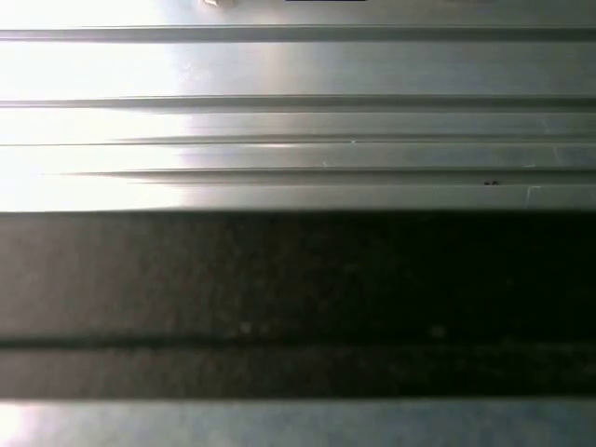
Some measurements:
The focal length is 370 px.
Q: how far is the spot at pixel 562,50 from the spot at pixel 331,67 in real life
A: 5.0 in.
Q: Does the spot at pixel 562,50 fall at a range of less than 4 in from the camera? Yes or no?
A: No.
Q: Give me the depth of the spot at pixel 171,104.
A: 7.9 in.
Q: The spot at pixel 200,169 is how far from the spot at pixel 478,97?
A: 6.2 in.
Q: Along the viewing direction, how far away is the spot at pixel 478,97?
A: 7.9 in.
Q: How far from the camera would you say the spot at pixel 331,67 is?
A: 7.9 in.
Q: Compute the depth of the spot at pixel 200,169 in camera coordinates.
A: 7.9 in.
